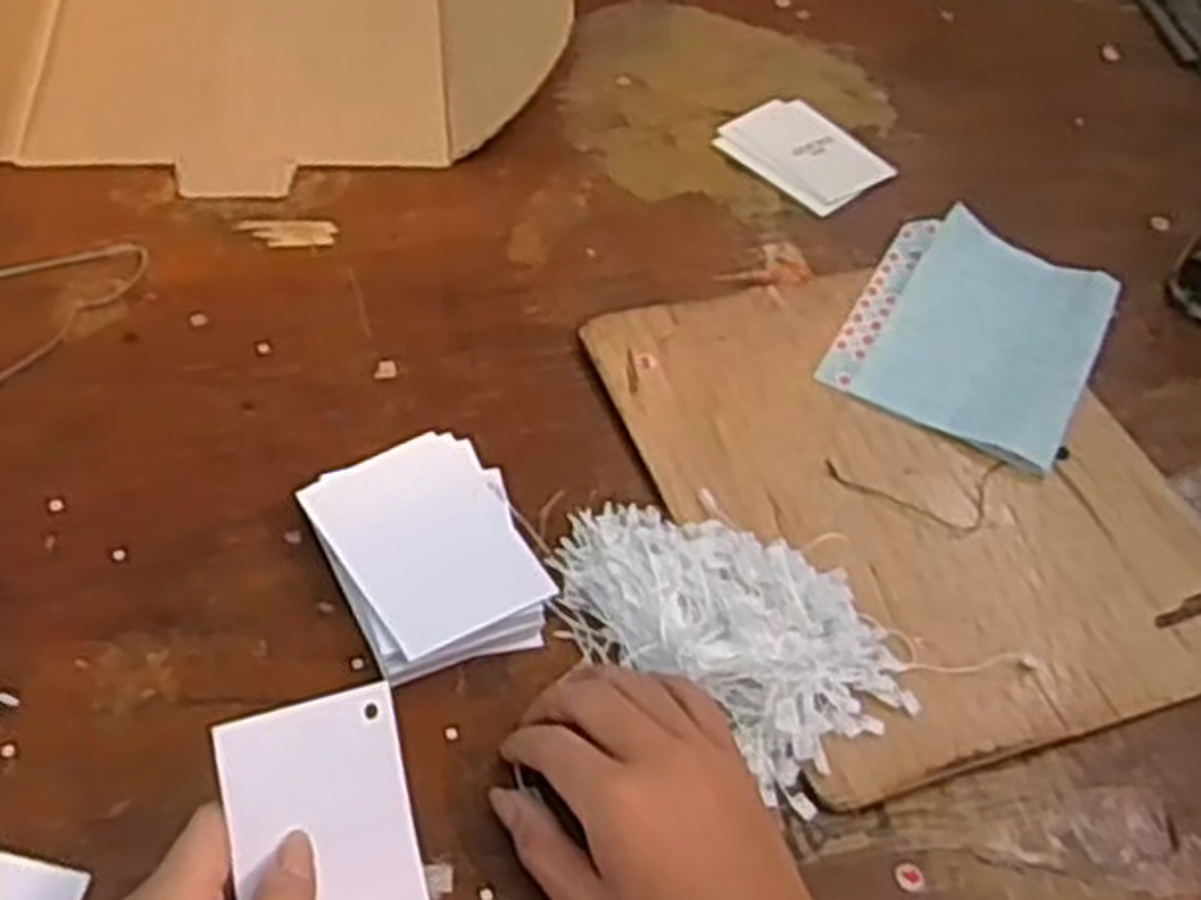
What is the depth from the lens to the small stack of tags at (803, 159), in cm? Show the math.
Edge pixels: (712, 141), (894, 175)
True size parallel to the image plane ≈ 11.5 cm
Size in pixels = √((894 - 712)² + (175 - 141)²) = 185 px
Focal length ≈ 1300 px
Depth = focal length × true size / size in pixels = 1300 × 11.5 / 185 = 80.8 cm
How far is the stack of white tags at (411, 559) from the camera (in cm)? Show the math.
Edge pixels: (388, 448), (489, 655)
True size parallel to the image plane ≈ 10.1 cm
Size in pixels = √((489 - 388)² + (655 - 448)²) = 230 px
Depth = focal length × true size / size in pixels = 1300 × 10.1 / 230 = 57.1 cm
